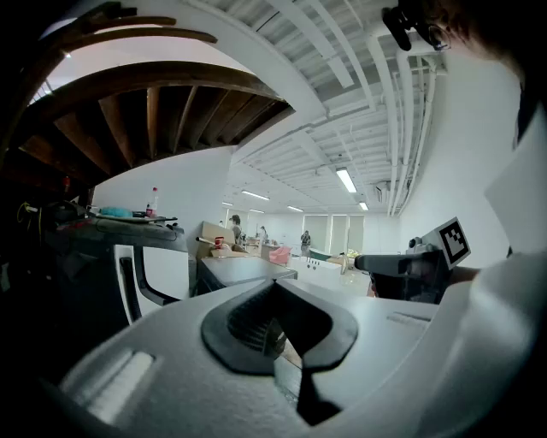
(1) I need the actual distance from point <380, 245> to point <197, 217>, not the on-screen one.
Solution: around 639 cm
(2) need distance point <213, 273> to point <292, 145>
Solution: around 228 cm
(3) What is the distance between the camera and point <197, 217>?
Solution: around 177 cm
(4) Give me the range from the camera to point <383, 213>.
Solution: around 461 cm
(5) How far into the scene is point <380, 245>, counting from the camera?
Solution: around 446 cm
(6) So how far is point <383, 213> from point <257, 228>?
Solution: around 611 cm
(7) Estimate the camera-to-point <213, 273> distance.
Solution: around 69 cm
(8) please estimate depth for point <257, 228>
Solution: around 689 cm
